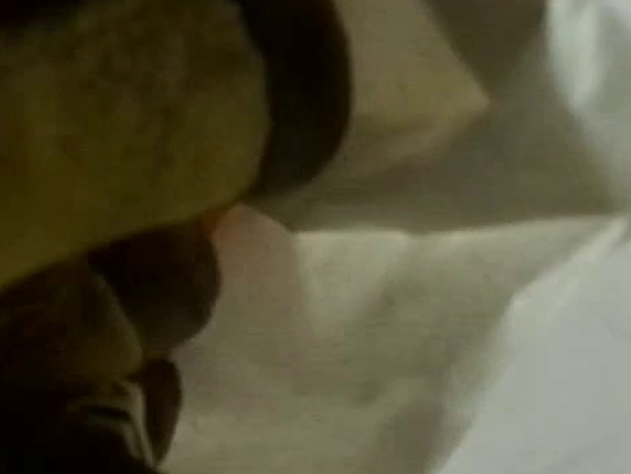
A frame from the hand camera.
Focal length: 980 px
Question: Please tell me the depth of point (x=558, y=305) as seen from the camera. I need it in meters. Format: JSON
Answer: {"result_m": 0.171}

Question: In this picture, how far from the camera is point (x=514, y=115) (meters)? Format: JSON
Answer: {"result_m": 0.157}

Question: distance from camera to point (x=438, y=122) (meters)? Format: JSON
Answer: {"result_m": 0.156}

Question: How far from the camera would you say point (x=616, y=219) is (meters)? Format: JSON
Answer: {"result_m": 0.166}

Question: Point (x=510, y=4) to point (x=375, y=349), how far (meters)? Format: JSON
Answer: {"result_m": 0.061}

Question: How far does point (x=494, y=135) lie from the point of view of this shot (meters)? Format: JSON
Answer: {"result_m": 0.158}

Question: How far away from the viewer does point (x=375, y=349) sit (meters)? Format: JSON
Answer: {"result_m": 0.173}

